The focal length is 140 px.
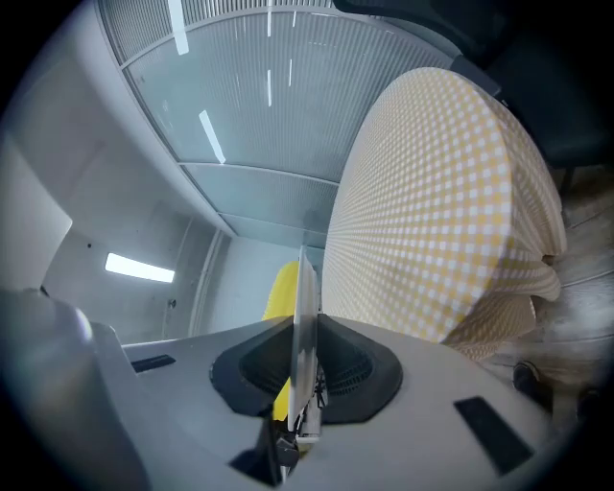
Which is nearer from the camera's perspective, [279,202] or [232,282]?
[279,202]

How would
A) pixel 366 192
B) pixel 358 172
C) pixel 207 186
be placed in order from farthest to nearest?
pixel 207 186 > pixel 358 172 > pixel 366 192

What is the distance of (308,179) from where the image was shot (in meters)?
1.202

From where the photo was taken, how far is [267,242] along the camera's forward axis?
3.160 meters

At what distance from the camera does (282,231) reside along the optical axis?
2.431 m

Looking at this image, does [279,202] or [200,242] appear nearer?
[279,202]

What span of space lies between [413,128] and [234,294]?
11.710 feet

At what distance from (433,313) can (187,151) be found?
5.888 ft

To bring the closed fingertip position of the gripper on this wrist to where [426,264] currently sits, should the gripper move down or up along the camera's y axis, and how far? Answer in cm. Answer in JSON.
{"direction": "up", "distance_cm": 2.7}

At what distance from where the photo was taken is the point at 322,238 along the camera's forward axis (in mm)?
2389

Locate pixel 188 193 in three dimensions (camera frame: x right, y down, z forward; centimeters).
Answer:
(-167.8, -72.1, 162.6)

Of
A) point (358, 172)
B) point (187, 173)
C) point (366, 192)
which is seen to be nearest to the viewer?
point (366, 192)

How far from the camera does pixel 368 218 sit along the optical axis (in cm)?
38.8

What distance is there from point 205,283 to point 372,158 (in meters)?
3.289

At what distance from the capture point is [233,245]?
10.337ft

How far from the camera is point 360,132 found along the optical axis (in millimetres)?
593

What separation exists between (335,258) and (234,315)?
317.8 cm

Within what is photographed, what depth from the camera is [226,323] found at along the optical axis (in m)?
2.774

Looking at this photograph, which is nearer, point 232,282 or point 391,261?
point 391,261

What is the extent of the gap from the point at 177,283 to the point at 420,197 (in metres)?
3.433

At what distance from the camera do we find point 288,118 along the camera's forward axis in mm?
702

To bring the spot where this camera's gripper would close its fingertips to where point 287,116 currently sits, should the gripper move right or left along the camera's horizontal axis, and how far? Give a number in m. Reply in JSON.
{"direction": "left", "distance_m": 0.118}

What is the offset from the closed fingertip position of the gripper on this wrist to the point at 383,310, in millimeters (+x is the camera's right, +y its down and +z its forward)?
(144, 67, 129)

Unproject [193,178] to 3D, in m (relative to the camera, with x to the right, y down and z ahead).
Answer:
(-1.356, -0.777, 1.357)

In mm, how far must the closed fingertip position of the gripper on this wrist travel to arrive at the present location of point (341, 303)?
409

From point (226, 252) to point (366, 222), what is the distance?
11.184ft

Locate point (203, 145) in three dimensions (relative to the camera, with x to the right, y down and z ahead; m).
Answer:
(-0.873, -0.831, 0.912)
